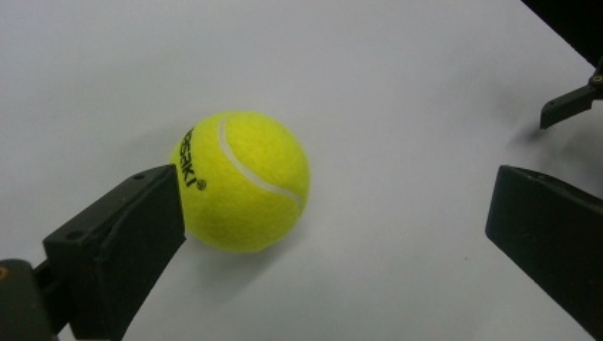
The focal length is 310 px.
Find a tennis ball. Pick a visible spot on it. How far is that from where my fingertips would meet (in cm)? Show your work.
Where the fingertips would meet: pixel (329, 176), depth ≈ 11.2 cm
Tennis ball: pixel (242, 182), depth ≈ 11.9 cm
Ahead = object depth - fingertip depth = 11.9 - 11.2 = 0.7 cm
Right of the fingertips ≈ -3.3 cm
Down from the fingertips ≈ 0.3 cm
Distance = √(ahead² + right² + down²) = √(0.7² + (-3.3)² + 0.3²) = 3.4 cm
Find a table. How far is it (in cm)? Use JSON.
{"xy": [398, 70], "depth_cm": 26.9}
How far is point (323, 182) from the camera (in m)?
0.20
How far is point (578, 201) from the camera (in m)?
0.07
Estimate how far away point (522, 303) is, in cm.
21.2
